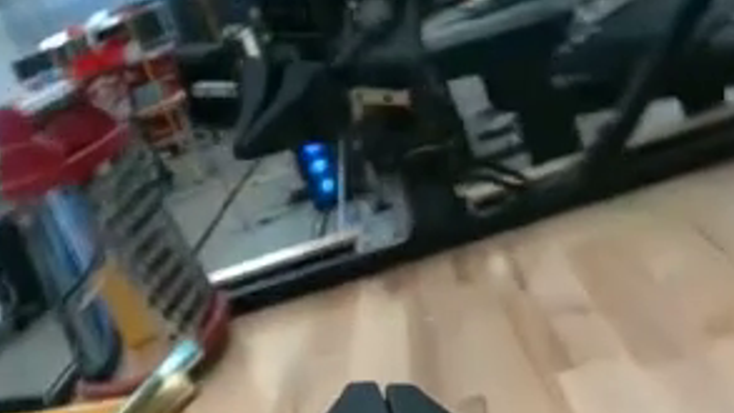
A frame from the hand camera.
Query: Tell me how far into the scene the surface at column 725, row 406 sits, measured from the camera. Answer in centimetres. Just the number.
Result: 32
Query: Say the depth of the surface at column 534, row 411. Answer in centimetres. Just the number.
Result: 36
Query: Compared with the surface at column 206, row 371, is the surface at column 464, row 386 farther from the camera?
Result: Nope.
Query: Assess if the surface at column 404, row 321 is at a larger distance from the camera than the surface at column 630, row 324.
Result: Yep.
Query: What is the true 3D distance from the surface at column 534, row 411 to the surface at column 206, row 371? Answer in centimetres. Just the number.
Result: 23
Query: Estimate the real-world distance between the surface at column 464, row 386 and the surface at column 630, row 324. Answer in centimetres. Just the number.
Result: 8
Query: distance camera the surface at column 349, row 346
Answer in centimetres. Just the number.
Result: 47
Query: distance the surface at column 349, row 346 and the surface at column 725, row 406
Answer in centimetres. Just the number.
Result: 21
